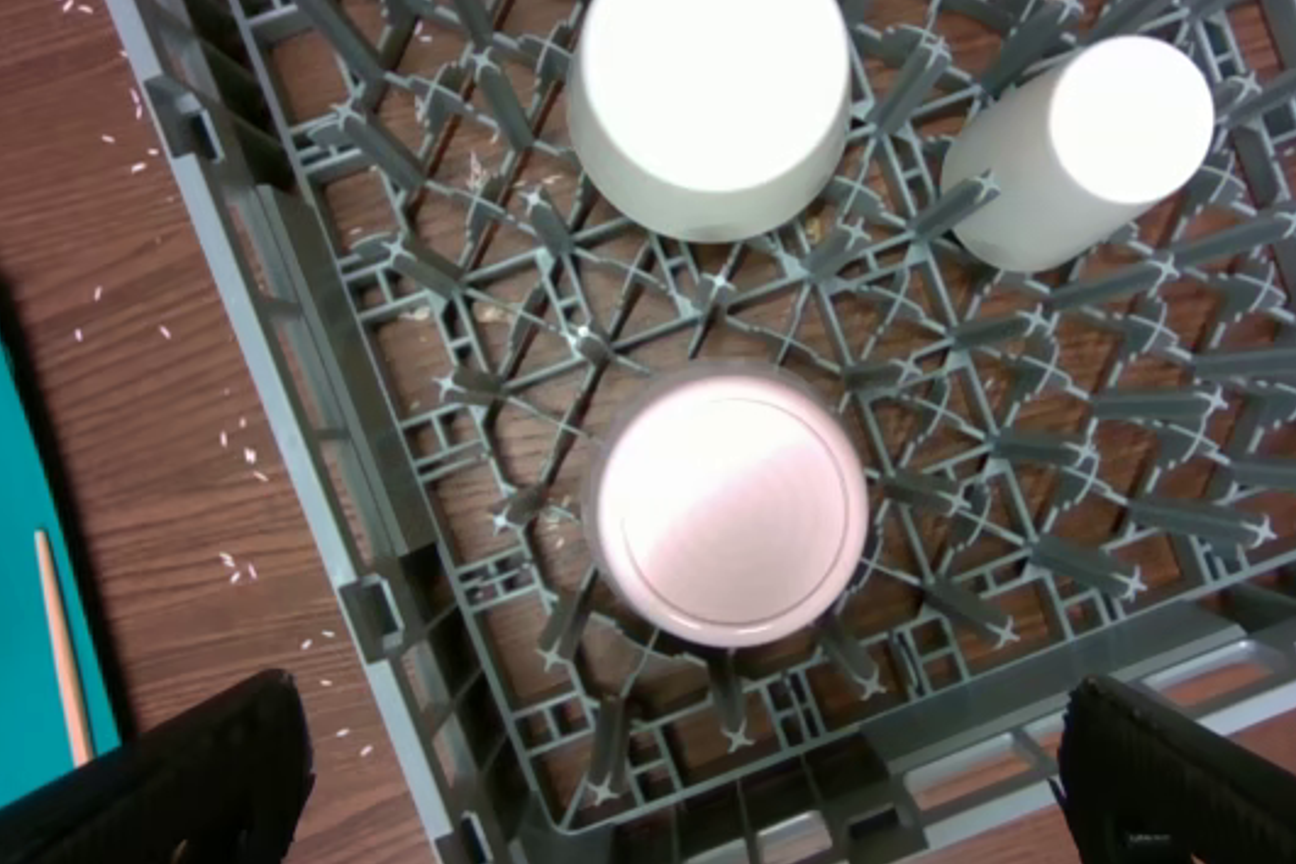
Query: the white cup @ (1092, 140), width
A. 273 millimetres
B. 98 millimetres
C. 163 millimetres
D. 58 millimetres
Result: D
Query: Depth of the grey dish rack from the viewer?
A. 728 millimetres
B. 1435 millimetres
C. 370 millimetres
Result: C
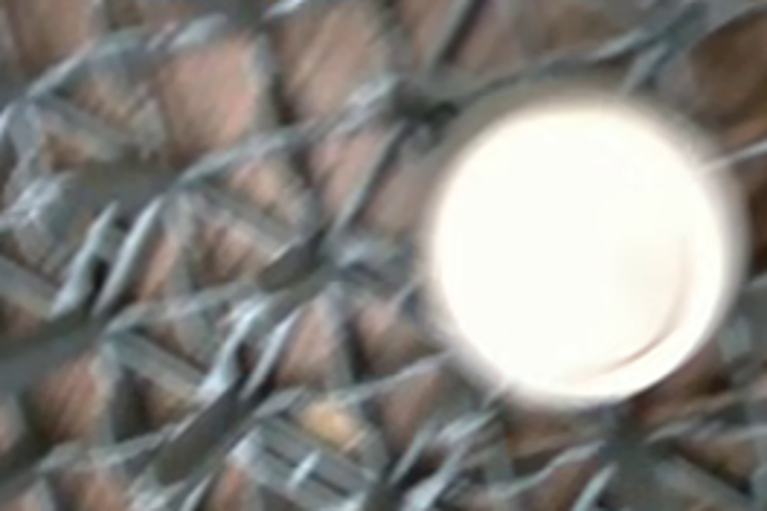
Query: the white bowl, width
A. 17 millimetres
B. 58 millimetres
C. 31 millimetres
D. 9 millimetres
Result: B
Query: Depth of the white bowl from the viewer?
A. 273 millimetres
B. 172 millimetres
Result: B
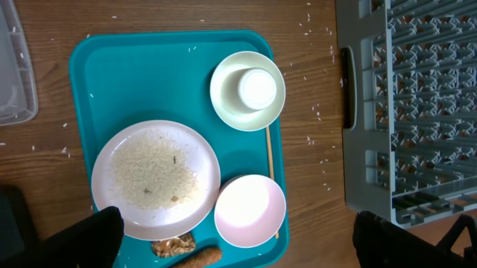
Query: the small white cup @ (257, 84), width
A. 95 millimetres
B. 54 millimetres
Result: B
Query: Depth of the small white cup @ (257, 84) from the viewer?
A. 326 millimetres
B. 480 millimetres
Result: A
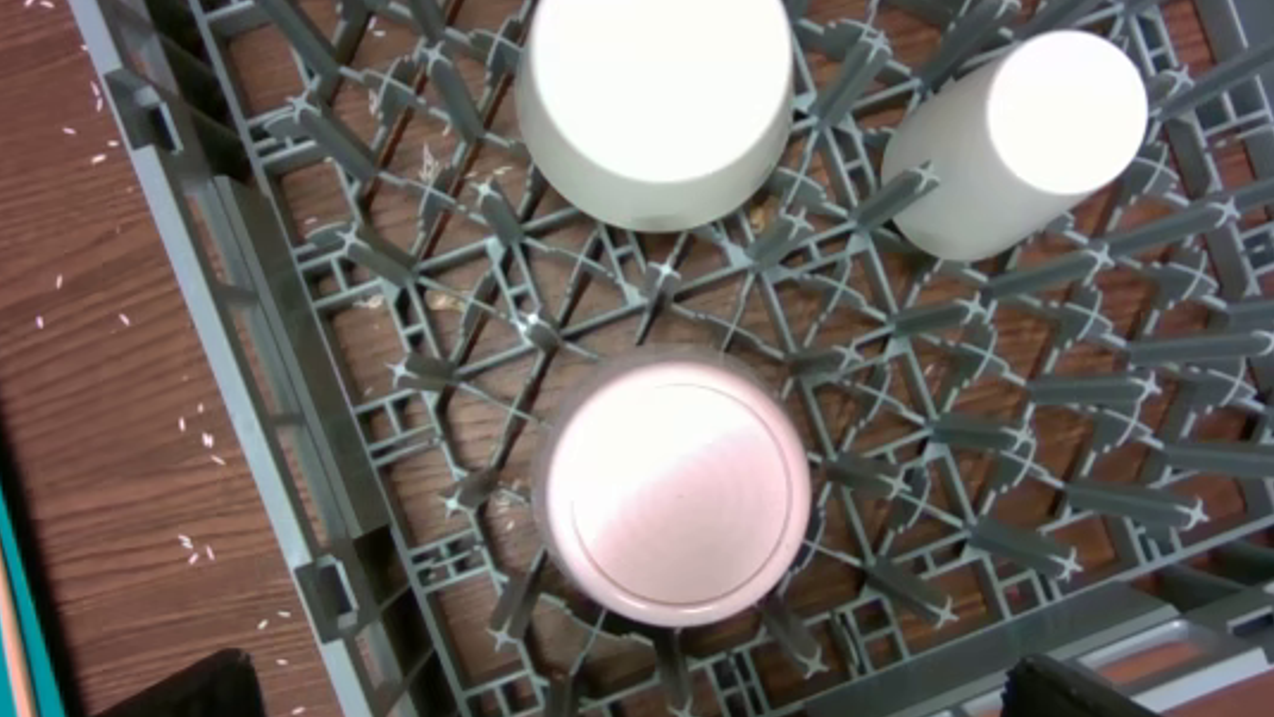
Query: Depth of the white cup @ (1025, 132) from the viewer?
A. 260 millimetres
B. 146 millimetres
Result: A
